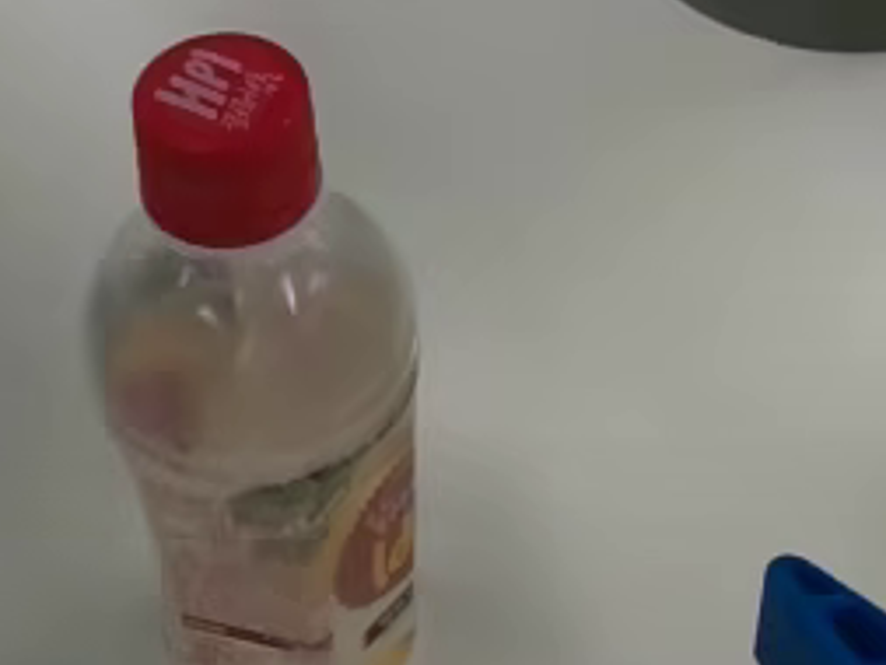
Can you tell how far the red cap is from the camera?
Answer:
22.0 centimetres
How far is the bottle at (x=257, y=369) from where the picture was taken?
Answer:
24.7 centimetres
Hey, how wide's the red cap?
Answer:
2.9 centimetres
